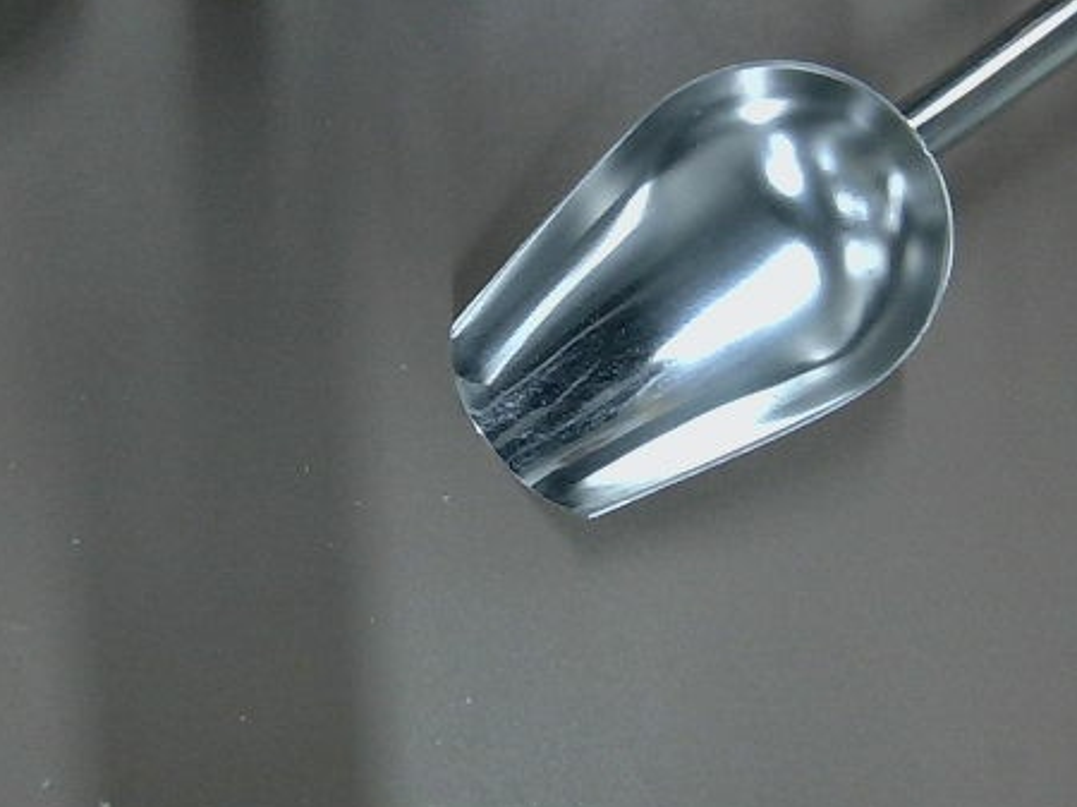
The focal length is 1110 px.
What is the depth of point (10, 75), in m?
0.337
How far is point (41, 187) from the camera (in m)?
0.338
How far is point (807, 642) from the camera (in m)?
0.342
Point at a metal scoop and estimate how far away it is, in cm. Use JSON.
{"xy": [745, 267], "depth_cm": 31.5}
